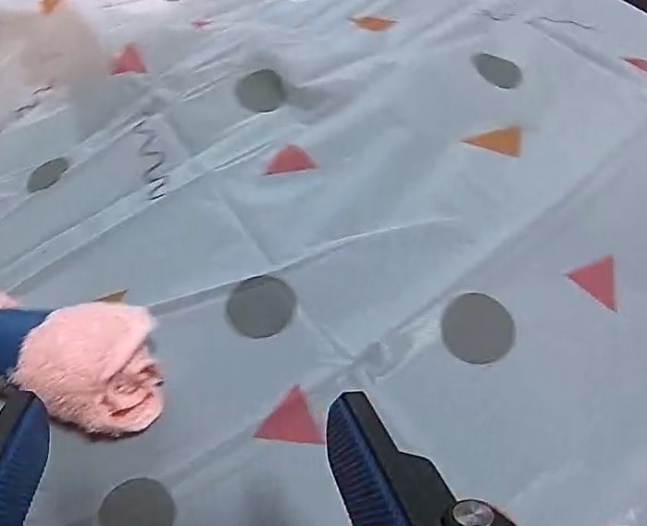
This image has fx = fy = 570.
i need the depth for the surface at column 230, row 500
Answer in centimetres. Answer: around 19.1 cm
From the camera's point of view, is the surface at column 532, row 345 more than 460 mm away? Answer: nope
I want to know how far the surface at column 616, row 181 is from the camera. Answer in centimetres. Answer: around 25.2 cm
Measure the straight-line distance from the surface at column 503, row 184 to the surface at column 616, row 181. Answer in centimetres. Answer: around 6.1 cm
